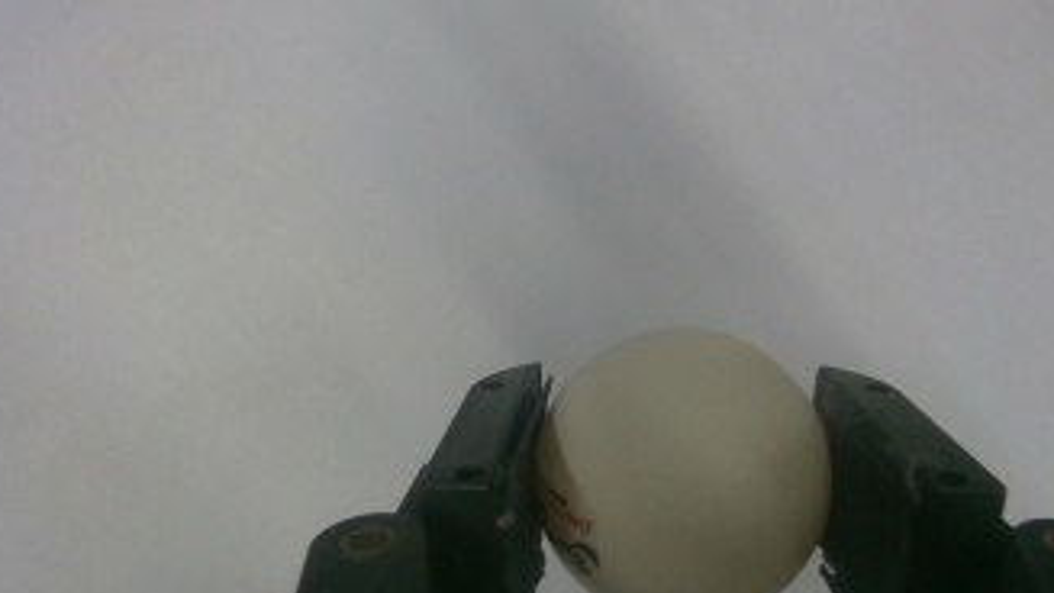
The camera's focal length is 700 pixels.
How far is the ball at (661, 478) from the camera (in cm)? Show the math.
Physical size ≈ 3.7 cm
Endpoints: (539, 478), (829, 478)
Apparent size = 829 - 539 = 290 px
Distance = focal length × physical size / apparent size = 700 × 3.7 / 290 = 8.9 cm
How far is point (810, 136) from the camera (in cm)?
25.0
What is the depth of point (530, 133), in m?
0.229
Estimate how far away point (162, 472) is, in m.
0.203
